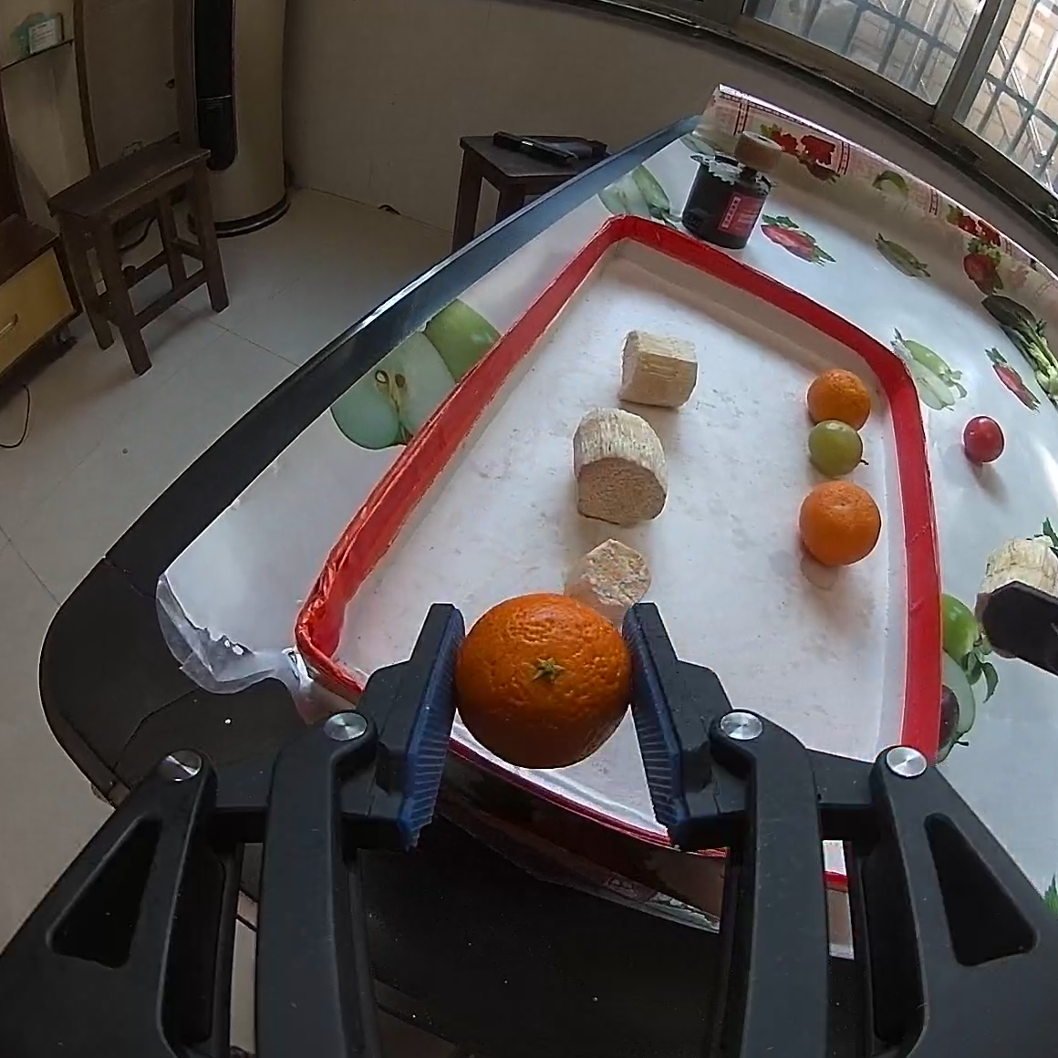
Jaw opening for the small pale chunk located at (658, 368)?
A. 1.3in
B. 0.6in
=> A. 1.3in
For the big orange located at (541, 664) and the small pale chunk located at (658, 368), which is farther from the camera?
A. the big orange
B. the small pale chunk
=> B. the small pale chunk
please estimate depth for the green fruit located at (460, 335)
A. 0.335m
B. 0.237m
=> B. 0.237m
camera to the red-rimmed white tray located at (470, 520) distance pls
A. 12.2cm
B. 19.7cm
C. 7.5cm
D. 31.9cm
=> B. 19.7cm
